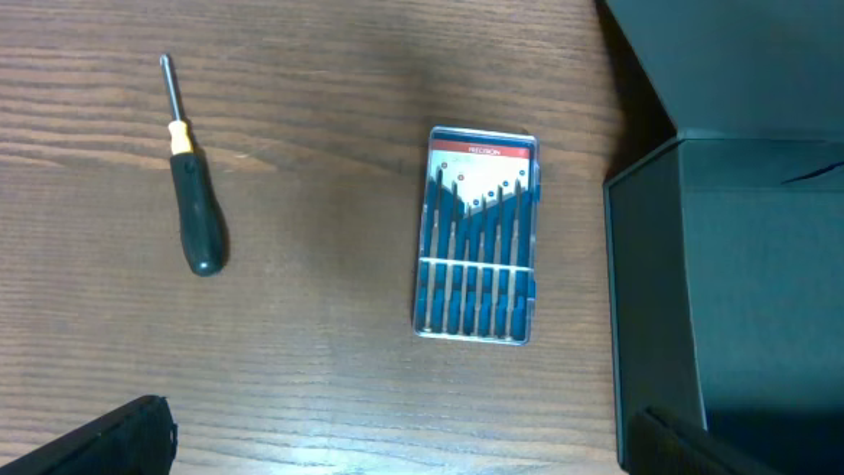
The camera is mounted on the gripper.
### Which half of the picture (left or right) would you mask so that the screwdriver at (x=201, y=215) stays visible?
right

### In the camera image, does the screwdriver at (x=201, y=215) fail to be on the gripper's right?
yes

